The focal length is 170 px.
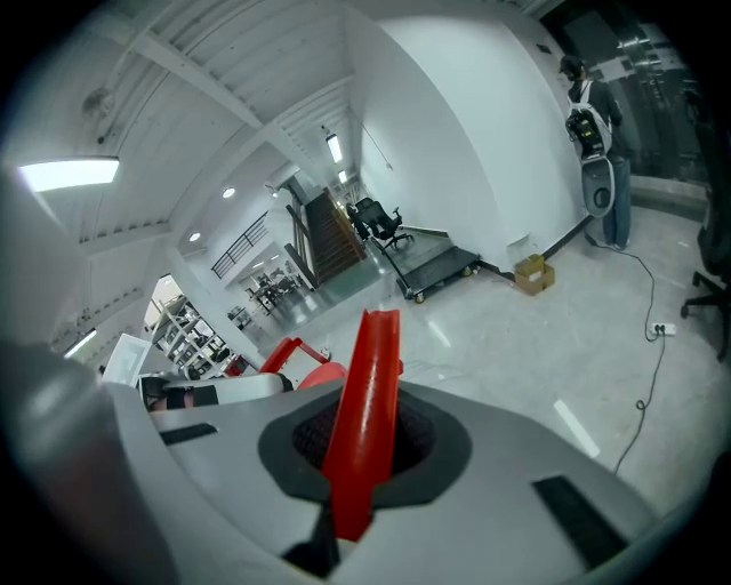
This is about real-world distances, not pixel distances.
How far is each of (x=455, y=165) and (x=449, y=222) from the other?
79.3 centimetres

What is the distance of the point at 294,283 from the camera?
23.278ft

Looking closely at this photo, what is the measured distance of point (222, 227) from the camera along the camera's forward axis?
22.448ft

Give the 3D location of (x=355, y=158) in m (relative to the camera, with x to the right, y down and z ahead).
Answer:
(-0.386, -3.954, 4.114)

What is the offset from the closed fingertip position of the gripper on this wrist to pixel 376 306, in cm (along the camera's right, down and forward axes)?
(10.3, 7.5, 225.6)

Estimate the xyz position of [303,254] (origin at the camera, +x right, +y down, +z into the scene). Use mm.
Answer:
(-1830, -1200, 4528)

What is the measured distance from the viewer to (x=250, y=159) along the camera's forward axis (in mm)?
4552

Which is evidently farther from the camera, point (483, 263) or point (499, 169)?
point (483, 263)

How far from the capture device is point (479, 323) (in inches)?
46.37

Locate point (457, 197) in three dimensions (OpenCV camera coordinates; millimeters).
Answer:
(836, -956, 1403)

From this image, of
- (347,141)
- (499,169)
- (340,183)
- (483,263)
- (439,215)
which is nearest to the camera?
(499,169)

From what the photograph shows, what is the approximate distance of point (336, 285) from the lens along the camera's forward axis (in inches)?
136.69

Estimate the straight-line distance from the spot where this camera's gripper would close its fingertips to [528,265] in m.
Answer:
1.577

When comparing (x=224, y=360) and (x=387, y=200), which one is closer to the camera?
(x=224, y=360)

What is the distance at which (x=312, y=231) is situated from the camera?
5683 mm

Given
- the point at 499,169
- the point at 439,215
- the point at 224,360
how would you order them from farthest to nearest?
the point at 224,360, the point at 439,215, the point at 499,169

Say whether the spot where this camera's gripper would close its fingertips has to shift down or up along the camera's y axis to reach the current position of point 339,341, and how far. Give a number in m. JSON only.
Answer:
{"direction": "down", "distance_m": 0.508}

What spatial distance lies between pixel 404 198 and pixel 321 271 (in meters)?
2.826

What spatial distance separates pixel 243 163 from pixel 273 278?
5.018 m

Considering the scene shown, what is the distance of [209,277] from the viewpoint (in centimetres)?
738.8

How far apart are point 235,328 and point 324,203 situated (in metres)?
5.506

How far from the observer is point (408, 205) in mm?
2860

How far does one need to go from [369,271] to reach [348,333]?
3.935 ft

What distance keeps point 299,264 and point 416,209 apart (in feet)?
9.467

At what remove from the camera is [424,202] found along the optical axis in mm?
2197

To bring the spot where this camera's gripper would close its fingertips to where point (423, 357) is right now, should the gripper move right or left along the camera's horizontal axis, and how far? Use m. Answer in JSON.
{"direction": "right", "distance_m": 0.419}
